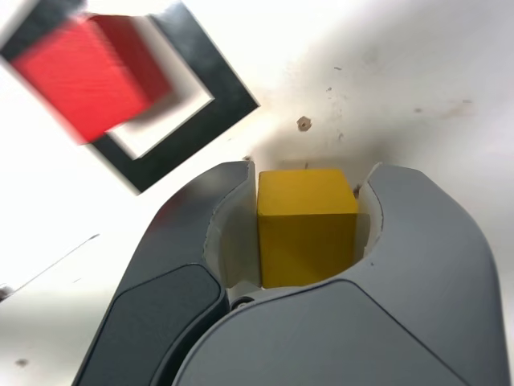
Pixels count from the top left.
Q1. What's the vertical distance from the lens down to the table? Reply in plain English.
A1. The camera is at 0.171 m.

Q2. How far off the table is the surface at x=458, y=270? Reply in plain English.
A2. It's 0.123 m up.

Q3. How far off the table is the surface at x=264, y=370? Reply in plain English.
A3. Its height is 0.142 m.

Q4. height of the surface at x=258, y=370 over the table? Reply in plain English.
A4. Its height is 0.142 m.

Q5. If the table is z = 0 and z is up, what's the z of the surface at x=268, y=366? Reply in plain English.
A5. Its height is 0.142 m.

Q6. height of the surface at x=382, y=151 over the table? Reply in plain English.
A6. Its height is 0.000 m.

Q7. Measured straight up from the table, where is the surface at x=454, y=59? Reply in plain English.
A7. It's 0.000 m up.

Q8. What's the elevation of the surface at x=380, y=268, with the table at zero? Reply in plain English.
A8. Its height is 0.122 m.

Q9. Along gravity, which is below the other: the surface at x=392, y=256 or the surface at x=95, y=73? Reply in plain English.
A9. The surface at x=95, y=73 is lower.

